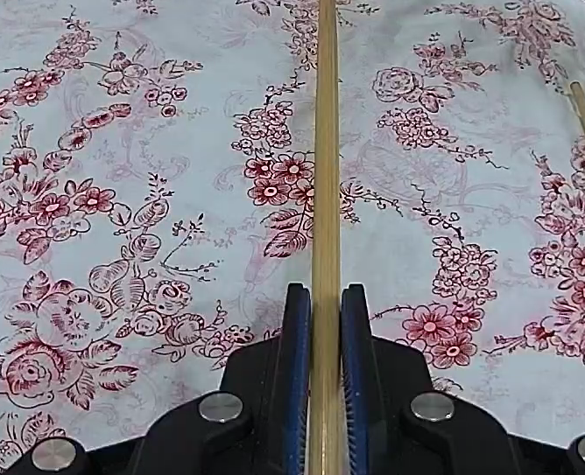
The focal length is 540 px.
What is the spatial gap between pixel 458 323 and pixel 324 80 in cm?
9.2

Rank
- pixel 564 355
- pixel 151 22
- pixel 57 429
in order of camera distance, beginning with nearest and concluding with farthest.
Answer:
pixel 57 429 < pixel 564 355 < pixel 151 22

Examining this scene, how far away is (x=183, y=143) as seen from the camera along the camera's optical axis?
15.8cm

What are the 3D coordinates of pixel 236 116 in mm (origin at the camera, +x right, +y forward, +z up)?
(-18, 166, 38)

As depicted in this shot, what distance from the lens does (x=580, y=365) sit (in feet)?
0.437

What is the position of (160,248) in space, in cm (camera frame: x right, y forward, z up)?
(-3.4, 13.9, -0.3)

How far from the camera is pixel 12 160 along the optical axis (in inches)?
5.76

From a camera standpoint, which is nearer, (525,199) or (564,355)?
(564,355)

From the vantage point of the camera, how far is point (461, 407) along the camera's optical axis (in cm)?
7.8

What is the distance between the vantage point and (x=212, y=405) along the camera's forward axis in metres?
0.081

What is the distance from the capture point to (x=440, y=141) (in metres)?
0.171

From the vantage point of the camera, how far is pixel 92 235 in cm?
13.8

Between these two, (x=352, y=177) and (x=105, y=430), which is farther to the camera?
(x=352, y=177)

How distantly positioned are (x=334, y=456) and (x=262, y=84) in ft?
0.390

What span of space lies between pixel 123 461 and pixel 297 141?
0.372 ft

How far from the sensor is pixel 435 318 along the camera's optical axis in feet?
0.452

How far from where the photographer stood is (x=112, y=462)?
0.073 m

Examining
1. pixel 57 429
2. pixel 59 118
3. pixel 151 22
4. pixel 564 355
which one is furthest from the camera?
pixel 151 22

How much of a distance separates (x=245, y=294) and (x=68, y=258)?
47mm

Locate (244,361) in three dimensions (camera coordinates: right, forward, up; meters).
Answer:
(-0.009, 0.097, -0.023)

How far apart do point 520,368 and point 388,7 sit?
0.155 m

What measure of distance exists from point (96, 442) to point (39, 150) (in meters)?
0.088
